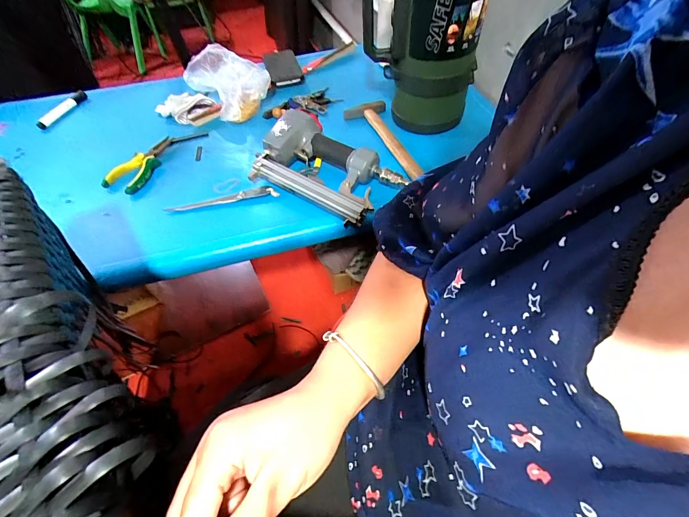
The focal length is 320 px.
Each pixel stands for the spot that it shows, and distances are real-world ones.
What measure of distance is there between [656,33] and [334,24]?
2.028m

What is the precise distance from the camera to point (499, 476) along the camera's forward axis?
6.71 inches

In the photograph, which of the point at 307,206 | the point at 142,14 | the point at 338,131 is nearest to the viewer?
the point at 307,206

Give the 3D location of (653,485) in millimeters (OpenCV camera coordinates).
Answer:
(121, 89, 123)

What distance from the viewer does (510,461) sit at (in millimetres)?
169

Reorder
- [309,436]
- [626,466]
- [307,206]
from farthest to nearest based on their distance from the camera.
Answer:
1. [307,206]
2. [309,436]
3. [626,466]

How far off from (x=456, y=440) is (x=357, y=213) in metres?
0.334

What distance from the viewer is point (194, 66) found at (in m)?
0.714

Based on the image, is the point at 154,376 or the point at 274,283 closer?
the point at 154,376

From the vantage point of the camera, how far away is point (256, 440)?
187 millimetres

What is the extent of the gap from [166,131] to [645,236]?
0.793 m

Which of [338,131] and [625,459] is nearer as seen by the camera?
[625,459]

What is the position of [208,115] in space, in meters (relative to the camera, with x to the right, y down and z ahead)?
(-0.295, -0.311, 0.685)

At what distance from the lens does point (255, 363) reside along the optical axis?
3.000ft

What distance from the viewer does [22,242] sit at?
266mm

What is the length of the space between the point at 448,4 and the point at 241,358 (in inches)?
36.10

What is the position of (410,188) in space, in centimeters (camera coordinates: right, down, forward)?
(7.2, -7.7, 34.8)

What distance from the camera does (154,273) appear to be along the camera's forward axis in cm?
47.3

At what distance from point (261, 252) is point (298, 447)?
1.143 ft

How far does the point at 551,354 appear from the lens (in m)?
0.151

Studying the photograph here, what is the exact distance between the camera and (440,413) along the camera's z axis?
0.215 meters

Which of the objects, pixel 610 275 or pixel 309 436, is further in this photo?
pixel 309 436

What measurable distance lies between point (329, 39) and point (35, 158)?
1.825 m
